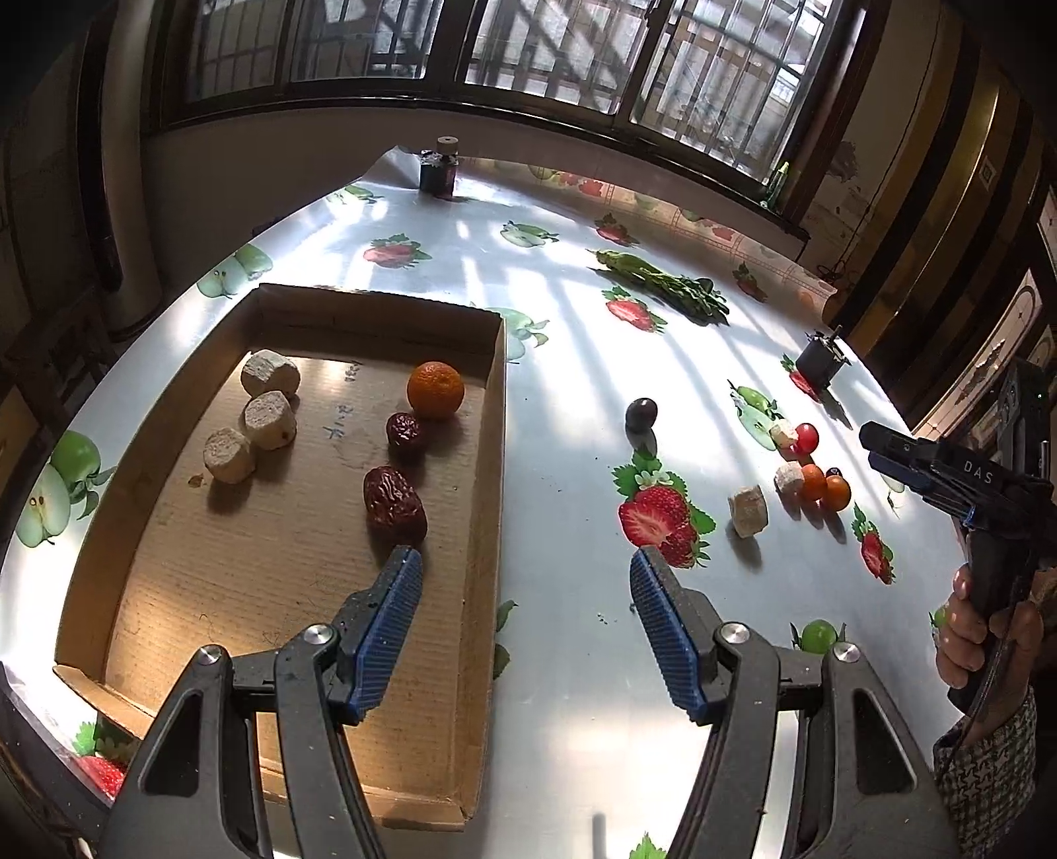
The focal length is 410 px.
<question>Pushing the beige sugarcane chunk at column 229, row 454 from its left side in the image, would it travel toward the edge or the middle of the photo?</question>
<answer>The middle.</answer>
<question>Say someone nudges the cardboard tray at column 218, row 567 straight away from the middle of the picture. Would it slide right or left?</question>
<answer>Left.</answer>
<question>To slide the small orange at column 435, row 386 toward the beige sugarcane chunk, which way do I push it, left or right, from the camera's view?</question>
<answer>Left.</answer>
<question>Which way, left or right, should the robot turn its wrist to bring the cardboard tray at column 218, row 567 to the middle of the picture?</question>
<answer>Left.</answer>
